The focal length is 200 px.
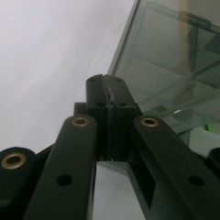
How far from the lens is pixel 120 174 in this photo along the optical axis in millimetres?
180

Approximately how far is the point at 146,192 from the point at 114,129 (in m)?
0.030

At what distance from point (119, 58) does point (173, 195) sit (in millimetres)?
209

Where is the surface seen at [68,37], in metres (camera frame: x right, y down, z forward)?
(-0.051, -0.089, 0.239)

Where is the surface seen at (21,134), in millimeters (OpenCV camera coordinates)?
(-80, 22, 174)

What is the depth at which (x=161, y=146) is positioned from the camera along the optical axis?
2.71 inches

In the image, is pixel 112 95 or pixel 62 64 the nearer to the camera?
pixel 112 95

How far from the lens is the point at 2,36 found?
217 mm

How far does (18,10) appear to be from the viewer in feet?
0.787

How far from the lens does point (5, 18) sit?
0.755 ft

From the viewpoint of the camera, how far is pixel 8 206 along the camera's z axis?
0.047 metres

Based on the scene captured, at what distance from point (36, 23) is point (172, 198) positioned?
9.82 inches

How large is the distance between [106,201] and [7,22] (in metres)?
0.227

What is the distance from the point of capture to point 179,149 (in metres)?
0.067

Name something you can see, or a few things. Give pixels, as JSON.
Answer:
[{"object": "lid", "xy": [191, 59]}]

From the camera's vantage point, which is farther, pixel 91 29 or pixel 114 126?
pixel 91 29

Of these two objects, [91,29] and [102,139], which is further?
[91,29]

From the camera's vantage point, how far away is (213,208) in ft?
0.156
